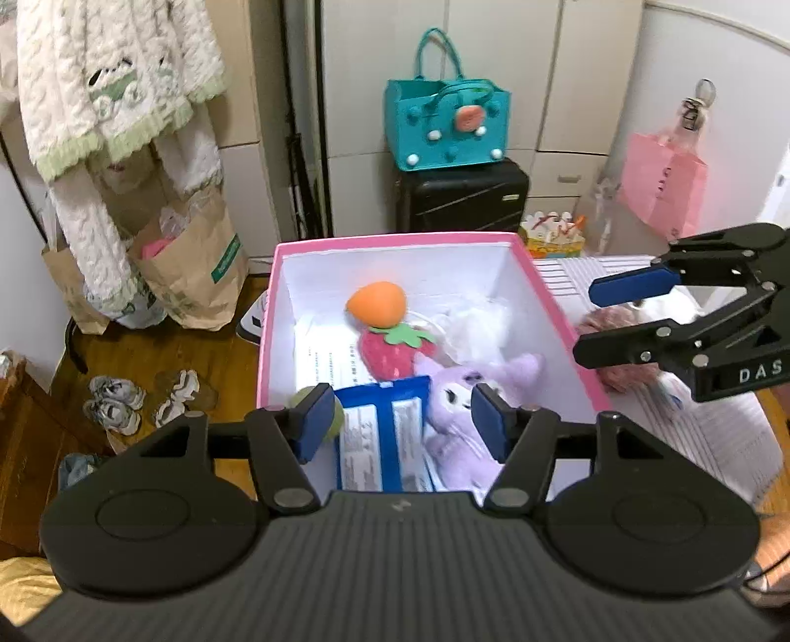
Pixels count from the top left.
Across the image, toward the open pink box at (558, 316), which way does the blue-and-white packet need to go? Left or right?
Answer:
right
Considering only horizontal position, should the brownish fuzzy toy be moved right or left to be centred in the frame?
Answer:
left
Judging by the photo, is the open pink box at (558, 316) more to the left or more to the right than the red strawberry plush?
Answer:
right
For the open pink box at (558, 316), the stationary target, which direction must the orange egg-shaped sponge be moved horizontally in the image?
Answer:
right
